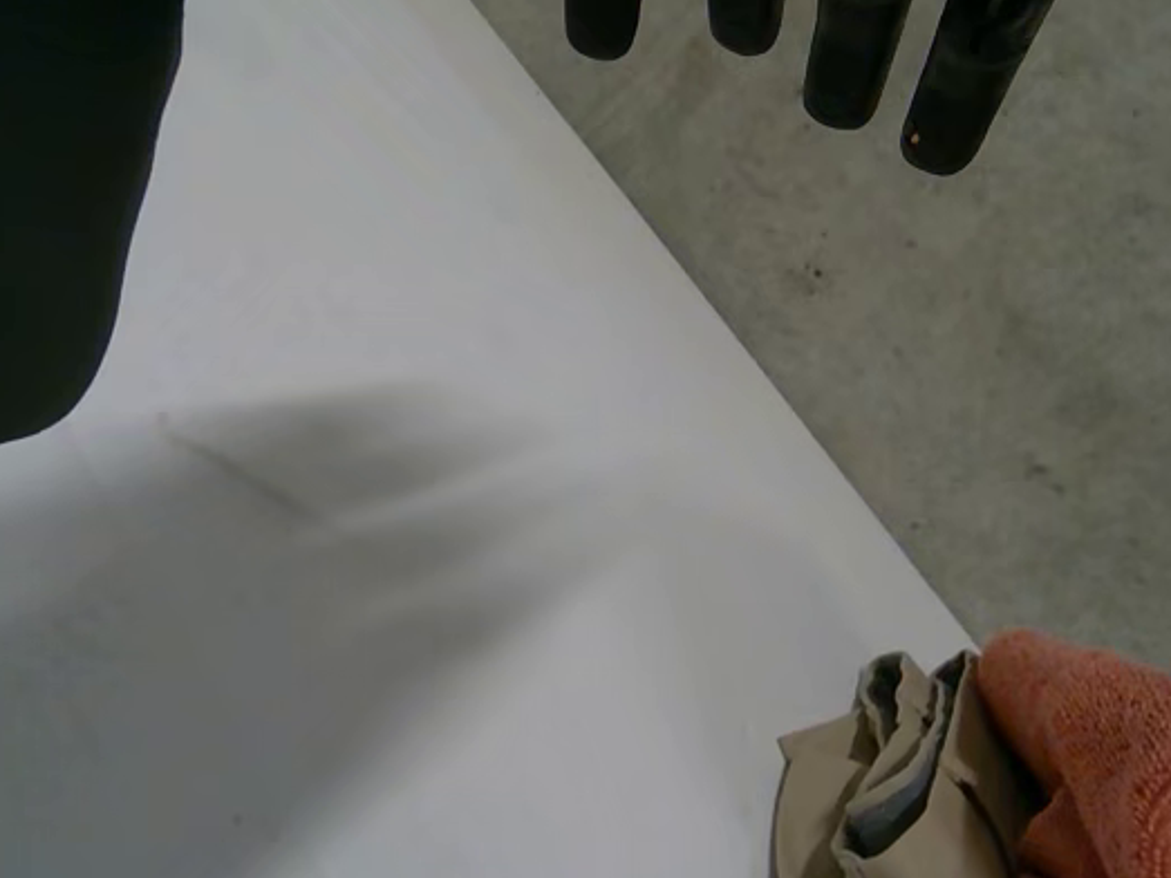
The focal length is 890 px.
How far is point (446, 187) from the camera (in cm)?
43.1
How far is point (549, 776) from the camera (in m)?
0.229
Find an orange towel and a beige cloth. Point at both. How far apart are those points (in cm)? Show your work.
Orange towel: pixel (1167, 780), depth: about 20.7 cm
Beige cloth: pixel (903, 802), depth: about 26.4 cm
Offset in the image plane: about 5.3 cm
Depth offset = 26.4 - 20.7 = 5.7 cm
Straight-line distance = sqrt(offset in the image plane^2 + depth offset^2) = sqrt(5.3^2 + 5.7^2) = 7.8 cm
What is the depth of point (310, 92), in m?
0.388
